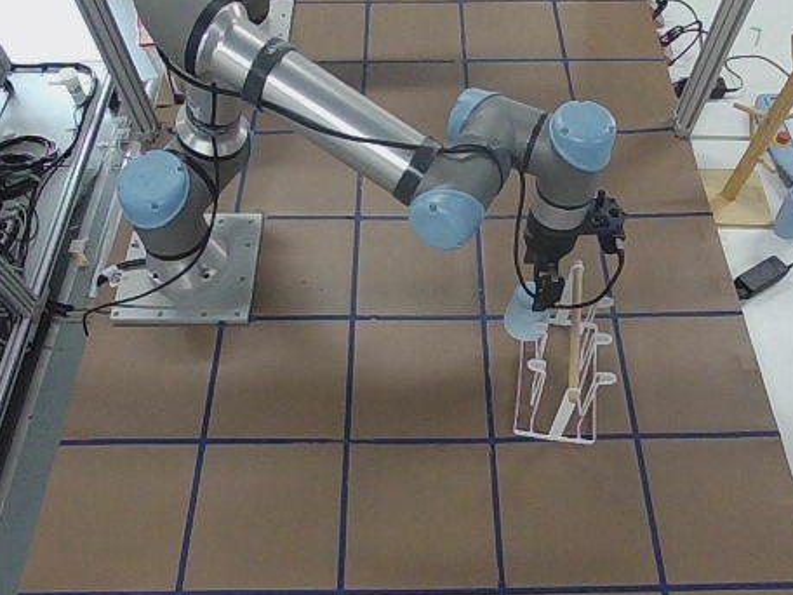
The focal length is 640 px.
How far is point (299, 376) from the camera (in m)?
1.118
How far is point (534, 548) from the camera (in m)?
0.971
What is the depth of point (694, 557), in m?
0.963
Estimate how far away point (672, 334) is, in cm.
115.4
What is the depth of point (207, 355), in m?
1.142
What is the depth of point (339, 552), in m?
0.972
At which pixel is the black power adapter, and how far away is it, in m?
(773, 268), 1.298 m
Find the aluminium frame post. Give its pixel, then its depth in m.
(727, 35), 1.196 m
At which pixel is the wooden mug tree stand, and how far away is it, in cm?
(743, 193), 139.8 cm
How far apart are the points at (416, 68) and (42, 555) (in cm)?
125.6
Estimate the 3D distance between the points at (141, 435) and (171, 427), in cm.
4.8
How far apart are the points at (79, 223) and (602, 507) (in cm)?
210.7
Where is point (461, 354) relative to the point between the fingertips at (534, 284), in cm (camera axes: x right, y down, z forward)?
-10.5, 11.0, 13.6
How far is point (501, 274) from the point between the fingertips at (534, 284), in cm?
22.4
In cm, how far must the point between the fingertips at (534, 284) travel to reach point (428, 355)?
24.0
